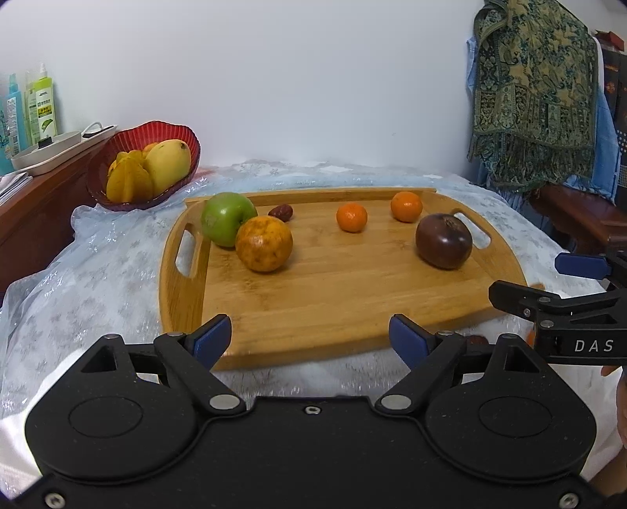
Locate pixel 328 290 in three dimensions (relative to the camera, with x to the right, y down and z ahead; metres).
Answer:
(0.015, 0.040, 0.261)

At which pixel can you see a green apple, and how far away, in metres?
(227,219), 0.279 metres

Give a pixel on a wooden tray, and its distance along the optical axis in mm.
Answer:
(352,298), 254 mm

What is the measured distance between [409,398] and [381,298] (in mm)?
199

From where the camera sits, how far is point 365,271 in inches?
11.24

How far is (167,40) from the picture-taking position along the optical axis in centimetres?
47.8

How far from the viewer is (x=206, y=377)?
0.226 feet

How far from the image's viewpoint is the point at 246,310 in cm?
23.5

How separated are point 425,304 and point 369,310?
2.19 inches

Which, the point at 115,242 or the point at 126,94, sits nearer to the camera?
the point at 115,242

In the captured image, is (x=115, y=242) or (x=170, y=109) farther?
(x=170, y=109)

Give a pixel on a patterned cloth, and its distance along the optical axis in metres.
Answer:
[533, 93], 0.538 metres

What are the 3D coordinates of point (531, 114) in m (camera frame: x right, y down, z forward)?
(0.599, -0.359, 0.568)

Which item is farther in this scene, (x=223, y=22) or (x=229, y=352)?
(x=223, y=22)

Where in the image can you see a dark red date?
[281, 212]

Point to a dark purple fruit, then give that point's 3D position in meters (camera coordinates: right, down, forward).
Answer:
(443, 247), at (0.132, 0.001, 0.273)

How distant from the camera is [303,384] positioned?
191 mm

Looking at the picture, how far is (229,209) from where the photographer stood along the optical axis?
0.280 metres

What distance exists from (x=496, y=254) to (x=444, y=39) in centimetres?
61.8

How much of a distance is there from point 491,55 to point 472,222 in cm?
56.2

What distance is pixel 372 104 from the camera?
2.109 feet

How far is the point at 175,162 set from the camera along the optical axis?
40.0 cm

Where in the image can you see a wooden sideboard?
(35, 207)
